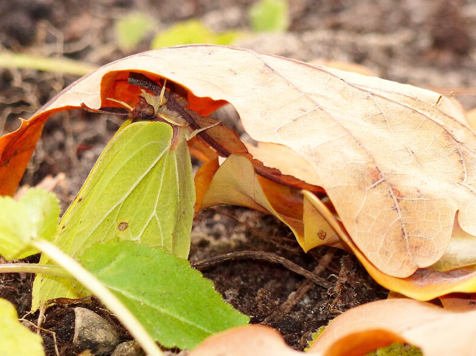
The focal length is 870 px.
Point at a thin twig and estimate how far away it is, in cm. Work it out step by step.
Location: (264, 258)
Endpoints: (195, 262), (328, 281)
Span in pixels = √((328 - 195)² + (281 - 262)²) = 134 px
Actual span ≈ 2.0 cm
Distance = focal length · actual span / span in pixels = 870 · 2.0 / 134 = 13.0 cm
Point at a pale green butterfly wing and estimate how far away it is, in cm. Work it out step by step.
Location: (127, 201)
Endpoints: (31, 306), (184, 140)
Span in pixels = √((184 - 31)² + (306 - 140)²) = 226 px
Actual span ≈ 3.0 cm
Distance = focal length · actual span / span in pixels = 870 · 3.0 / 226 = 11.5 cm
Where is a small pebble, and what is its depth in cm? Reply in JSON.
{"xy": [94, 332], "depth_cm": 11.5}
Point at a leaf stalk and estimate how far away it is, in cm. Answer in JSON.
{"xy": [5, 269], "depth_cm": 10.6}
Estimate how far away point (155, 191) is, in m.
0.118
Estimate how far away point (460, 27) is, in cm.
21.6
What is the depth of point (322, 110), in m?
0.109
